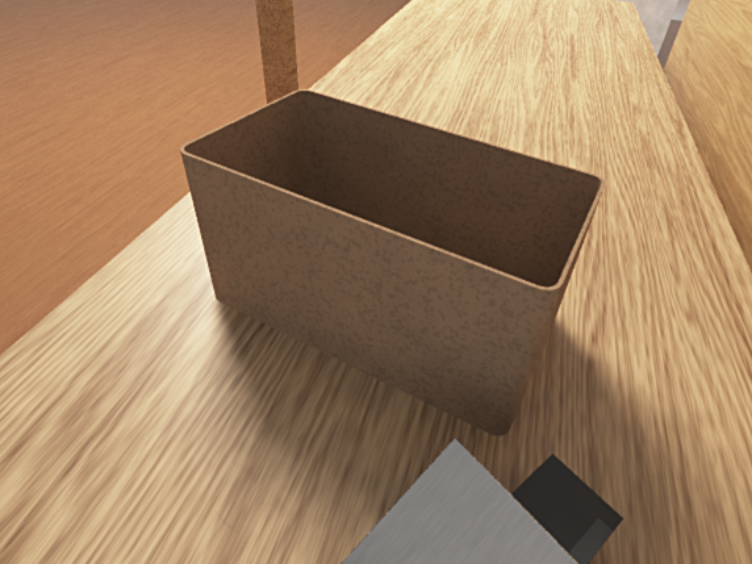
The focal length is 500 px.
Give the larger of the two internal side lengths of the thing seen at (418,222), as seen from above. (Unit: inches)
10.6

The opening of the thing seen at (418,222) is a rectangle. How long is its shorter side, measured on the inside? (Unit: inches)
5.5

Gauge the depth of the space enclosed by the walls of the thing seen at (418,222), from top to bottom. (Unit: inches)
5.5

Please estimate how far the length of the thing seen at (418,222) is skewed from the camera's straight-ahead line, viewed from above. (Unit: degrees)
61

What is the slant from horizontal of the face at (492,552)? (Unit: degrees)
28

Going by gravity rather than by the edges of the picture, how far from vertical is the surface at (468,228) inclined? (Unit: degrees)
0

